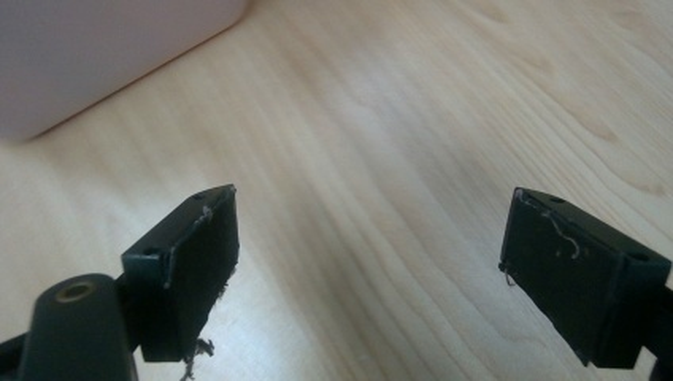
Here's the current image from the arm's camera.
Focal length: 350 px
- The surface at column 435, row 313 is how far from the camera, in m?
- ~0.152 metres
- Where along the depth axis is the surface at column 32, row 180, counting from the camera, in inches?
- ~6.3 inches
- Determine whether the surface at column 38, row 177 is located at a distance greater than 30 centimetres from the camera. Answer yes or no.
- no
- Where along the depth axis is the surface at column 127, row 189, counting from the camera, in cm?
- ~16.0 centimetres
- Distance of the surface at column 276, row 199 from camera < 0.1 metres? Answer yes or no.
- no
